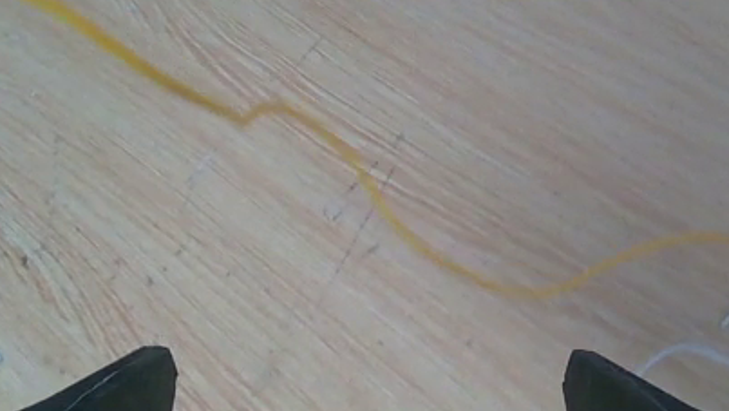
> My fingers vs the long stretch at (257, 113): how far apart, left to right, in centimeters? Spell it out.
left by five centimetres
> how much further forward from fingertips to the long stretch at (257, 113)
(in centimeters) Spell it out.
seventeen centimetres
